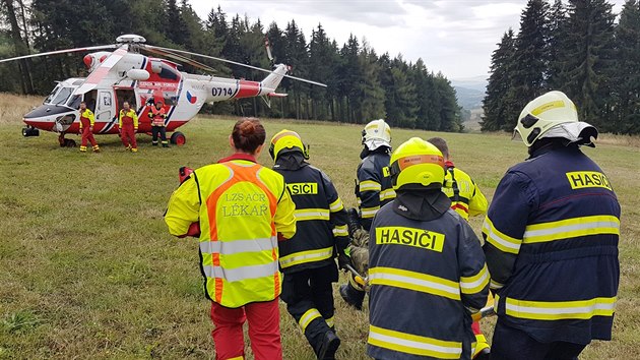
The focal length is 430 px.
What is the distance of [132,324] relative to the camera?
4305 millimetres

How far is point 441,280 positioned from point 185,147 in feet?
48.8

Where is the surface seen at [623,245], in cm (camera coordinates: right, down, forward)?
(525, 113, 749)

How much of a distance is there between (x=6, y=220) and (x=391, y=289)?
23.8 ft

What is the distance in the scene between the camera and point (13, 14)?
34500 mm

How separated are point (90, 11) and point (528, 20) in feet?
127

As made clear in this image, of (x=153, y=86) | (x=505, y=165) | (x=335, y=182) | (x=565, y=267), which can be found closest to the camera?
(x=565, y=267)

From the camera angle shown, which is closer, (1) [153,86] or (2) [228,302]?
(2) [228,302]

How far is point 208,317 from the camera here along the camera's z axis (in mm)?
4520

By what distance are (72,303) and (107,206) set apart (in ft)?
13.0

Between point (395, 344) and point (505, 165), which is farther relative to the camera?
point (505, 165)

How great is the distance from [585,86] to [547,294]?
4337cm

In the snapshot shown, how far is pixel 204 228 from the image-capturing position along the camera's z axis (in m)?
2.97

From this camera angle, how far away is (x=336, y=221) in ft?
13.0

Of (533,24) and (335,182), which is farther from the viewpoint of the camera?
(533,24)

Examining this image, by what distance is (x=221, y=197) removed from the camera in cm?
291

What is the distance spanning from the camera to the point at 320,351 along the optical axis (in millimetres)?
3605

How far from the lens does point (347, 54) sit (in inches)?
2400

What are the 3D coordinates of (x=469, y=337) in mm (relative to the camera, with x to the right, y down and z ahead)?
(875, 916, 2527)

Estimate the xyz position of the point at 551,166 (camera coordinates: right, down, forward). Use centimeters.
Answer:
(125, -7, 235)

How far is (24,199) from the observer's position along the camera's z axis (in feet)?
26.9

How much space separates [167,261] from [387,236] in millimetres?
4248

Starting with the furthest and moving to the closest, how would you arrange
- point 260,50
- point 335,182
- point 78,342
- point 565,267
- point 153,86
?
point 260,50 > point 153,86 > point 335,182 > point 78,342 > point 565,267
